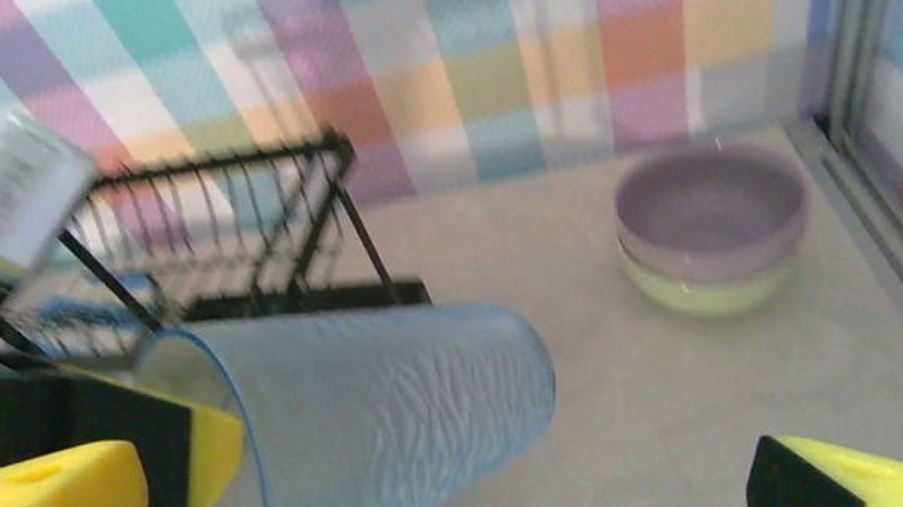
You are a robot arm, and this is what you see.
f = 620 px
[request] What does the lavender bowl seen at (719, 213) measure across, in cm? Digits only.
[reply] 14.7
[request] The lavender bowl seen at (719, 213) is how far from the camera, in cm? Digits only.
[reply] 57.2
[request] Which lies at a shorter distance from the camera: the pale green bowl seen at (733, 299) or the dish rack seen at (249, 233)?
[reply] pale green bowl
